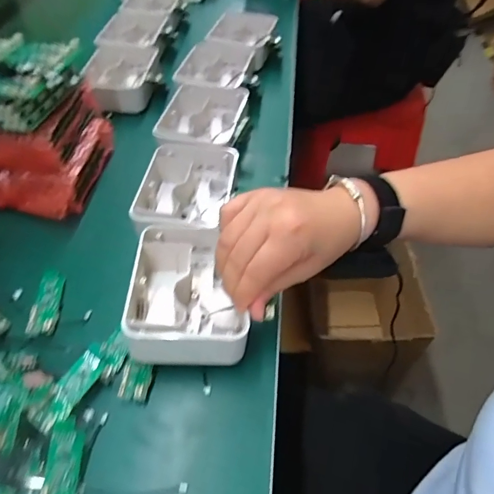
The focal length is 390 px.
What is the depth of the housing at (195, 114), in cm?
53.1
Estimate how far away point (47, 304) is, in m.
0.372
